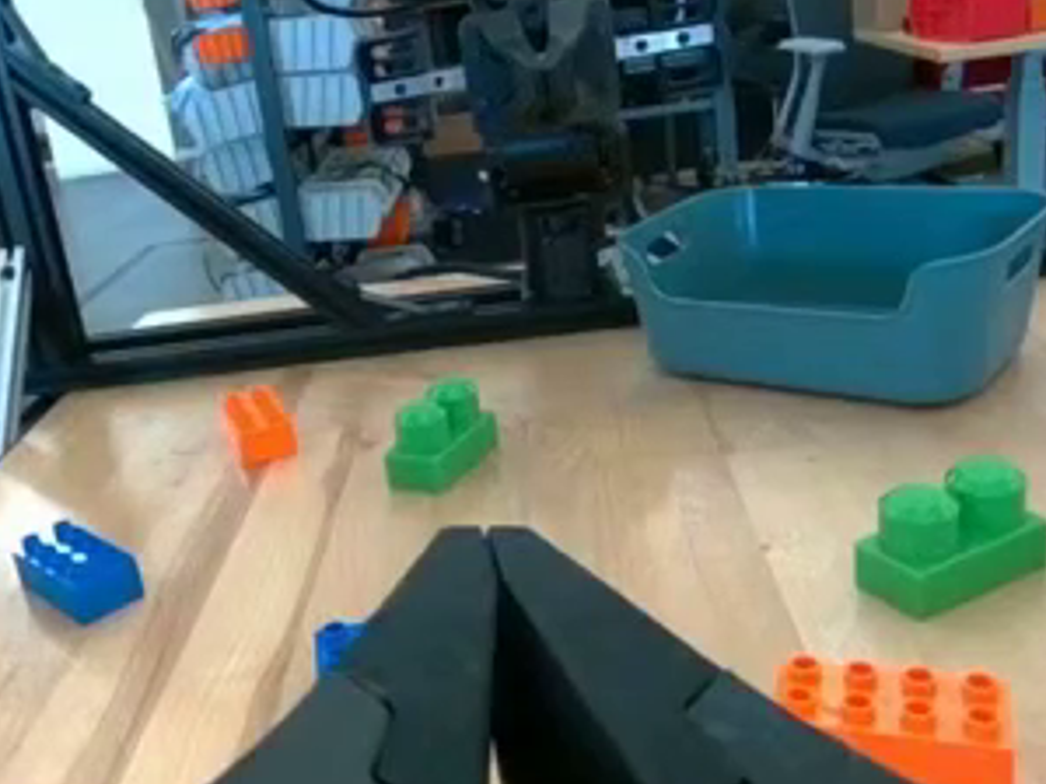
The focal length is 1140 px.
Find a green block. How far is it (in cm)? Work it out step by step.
Position in the image: (963, 540)
Edge pixels: (858, 576), (1022, 506)
Apparent size = √((1022 − 858)² + (576 − 506)²) = 178 px
Real size ≈ 6.1 cm
Depth = focal length × real size / apparent size = 1140 × 6.1 / 178 = 39.1 cm
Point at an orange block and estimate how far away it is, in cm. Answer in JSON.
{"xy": [921, 719], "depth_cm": 31.6}
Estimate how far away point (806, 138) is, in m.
3.539
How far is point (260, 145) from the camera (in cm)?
296.8
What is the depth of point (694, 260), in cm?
67.5
